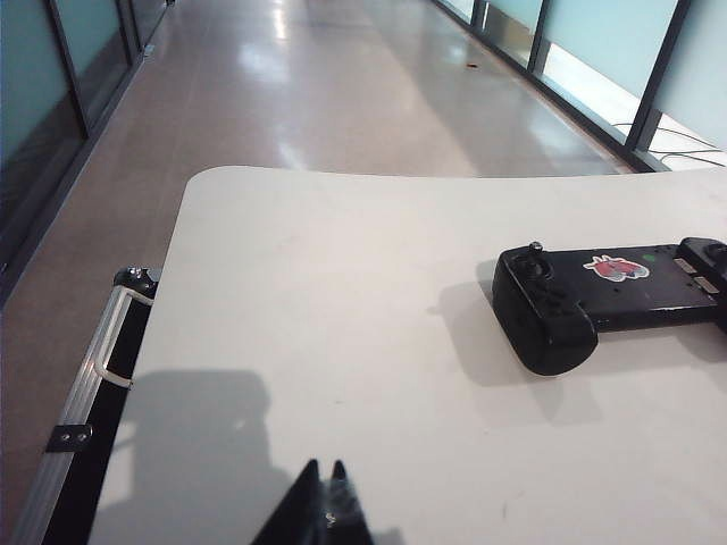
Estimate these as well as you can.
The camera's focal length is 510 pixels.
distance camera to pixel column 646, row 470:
30.8 cm
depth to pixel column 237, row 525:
26.5 cm
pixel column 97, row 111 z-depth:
234.0 cm
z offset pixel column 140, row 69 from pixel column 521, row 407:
263.5 cm
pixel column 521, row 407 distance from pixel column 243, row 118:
245.9 cm
